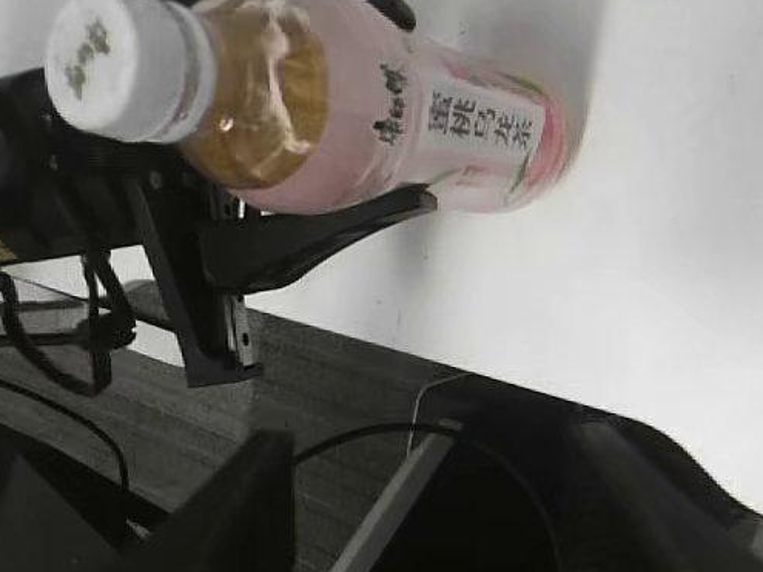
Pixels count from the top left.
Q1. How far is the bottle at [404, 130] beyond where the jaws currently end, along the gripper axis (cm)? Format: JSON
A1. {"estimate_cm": 10.3}

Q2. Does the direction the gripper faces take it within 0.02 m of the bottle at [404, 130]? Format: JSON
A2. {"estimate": false}

